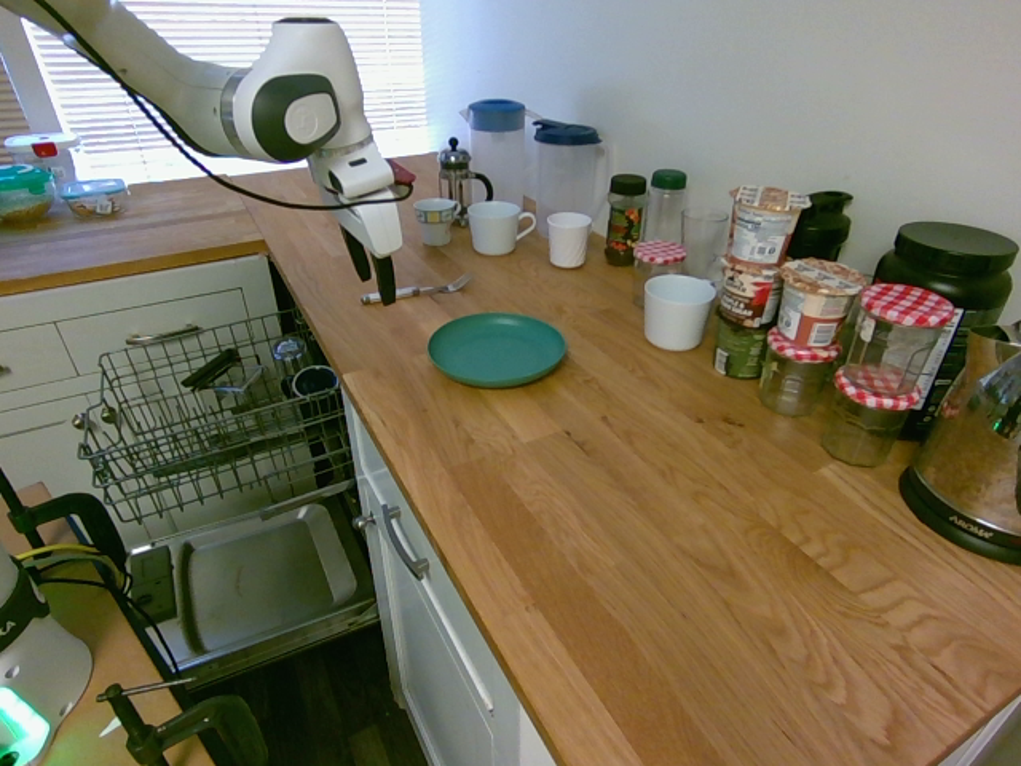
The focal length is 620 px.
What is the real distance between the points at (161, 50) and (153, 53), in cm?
1.1
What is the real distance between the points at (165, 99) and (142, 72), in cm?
3.6
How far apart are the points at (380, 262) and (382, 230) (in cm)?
7.1
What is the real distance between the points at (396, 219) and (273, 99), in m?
0.184
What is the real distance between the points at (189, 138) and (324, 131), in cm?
15.7
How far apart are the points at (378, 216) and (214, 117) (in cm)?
19.4
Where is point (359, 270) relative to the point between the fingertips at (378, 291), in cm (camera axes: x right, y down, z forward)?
-3.1, -3.2, 1.1
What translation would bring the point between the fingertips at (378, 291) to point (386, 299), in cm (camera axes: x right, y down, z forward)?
2.0, 1.7, -4.3
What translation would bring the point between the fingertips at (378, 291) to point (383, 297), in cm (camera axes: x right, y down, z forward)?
1.7, 1.6, -4.8
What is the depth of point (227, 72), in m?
0.645
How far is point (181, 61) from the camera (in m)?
0.647
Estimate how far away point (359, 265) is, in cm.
90.3
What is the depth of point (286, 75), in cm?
62.9
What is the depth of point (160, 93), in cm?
63.7
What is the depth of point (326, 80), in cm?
66.1
